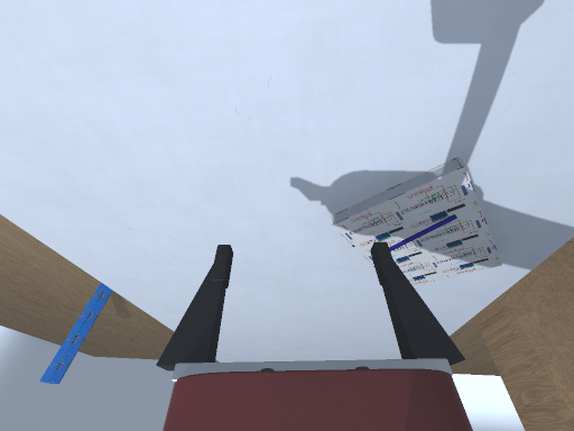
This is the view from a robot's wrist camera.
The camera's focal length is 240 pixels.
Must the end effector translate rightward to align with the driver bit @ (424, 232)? yes
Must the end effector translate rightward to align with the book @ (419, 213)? yes
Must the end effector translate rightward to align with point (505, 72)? yes
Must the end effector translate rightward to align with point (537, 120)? yes
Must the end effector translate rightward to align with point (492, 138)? yes
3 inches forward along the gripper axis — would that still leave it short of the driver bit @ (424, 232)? no
